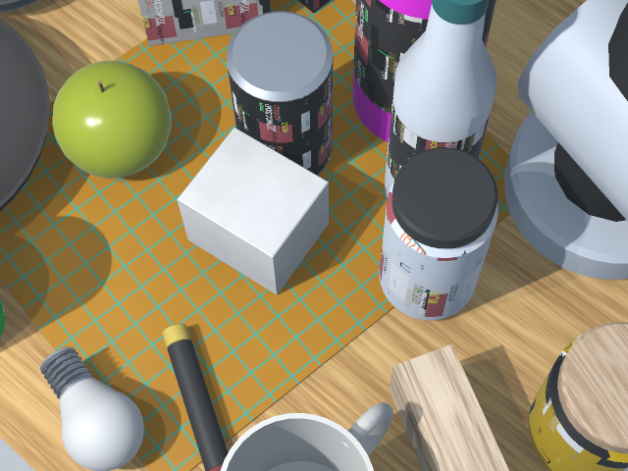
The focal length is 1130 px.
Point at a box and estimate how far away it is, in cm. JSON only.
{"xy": [255, 210], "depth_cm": 71.2}
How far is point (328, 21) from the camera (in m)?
0.849
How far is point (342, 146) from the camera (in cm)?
80.4
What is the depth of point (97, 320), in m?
0.751
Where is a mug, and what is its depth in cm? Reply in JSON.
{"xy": [309, 443], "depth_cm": 66.4}
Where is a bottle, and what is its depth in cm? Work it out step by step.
Position in the image: (443, 86)
Opposite edges: (394, 94), (491, 104)
Span in pixels = sqrt((491 - 394)**2 + (104 - 94)**2) = 98 px
Physical span ~ 5.7 cm
Distance from the camera = focal length * physical span / span in pixels = 1130 * 5.7 / 98 = 65.7 cm
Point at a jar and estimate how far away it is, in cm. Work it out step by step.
Position in the image: (437, 232)
Opposite edges: (385, 225), (489, 242)
Span in pixels = sqrt((489 - 385)**2 + (242 - 225)**2) = 105 px
Physical span ~ 6.2 cm
Distance from the camera = focal length * physical span / span in pixels = 1130 * 6.2 / 105 = 66.7 cm
